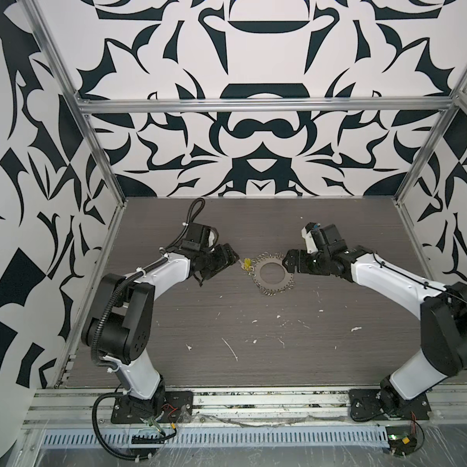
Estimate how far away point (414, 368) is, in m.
0.580
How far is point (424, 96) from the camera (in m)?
0.942
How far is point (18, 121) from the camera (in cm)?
71.7
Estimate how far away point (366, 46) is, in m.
0.835
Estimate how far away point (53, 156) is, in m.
0.856
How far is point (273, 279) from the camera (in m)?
0.986
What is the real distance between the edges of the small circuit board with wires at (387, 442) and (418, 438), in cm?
7.6
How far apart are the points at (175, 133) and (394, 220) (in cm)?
92.2
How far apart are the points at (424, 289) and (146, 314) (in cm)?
46.9
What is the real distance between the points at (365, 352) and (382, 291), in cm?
35.4
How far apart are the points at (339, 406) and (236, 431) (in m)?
0.273
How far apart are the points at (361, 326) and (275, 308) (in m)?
0.262
